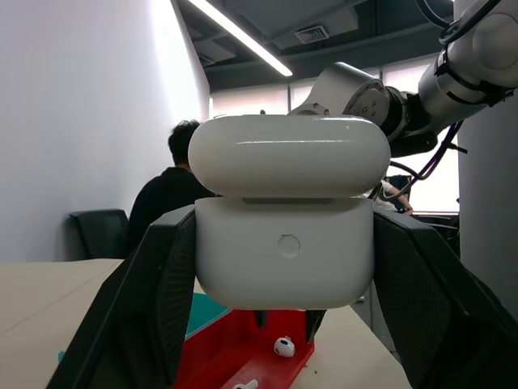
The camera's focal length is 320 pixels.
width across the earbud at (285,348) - 1.9cm.
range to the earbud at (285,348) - 29.8cm.
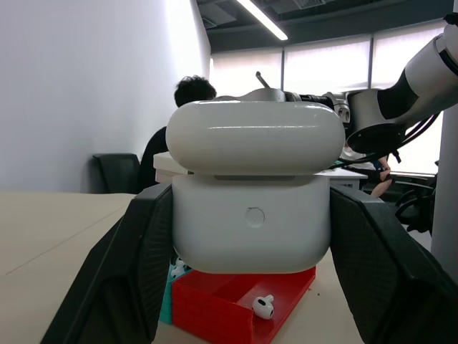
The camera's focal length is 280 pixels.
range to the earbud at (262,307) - 22.8cm.
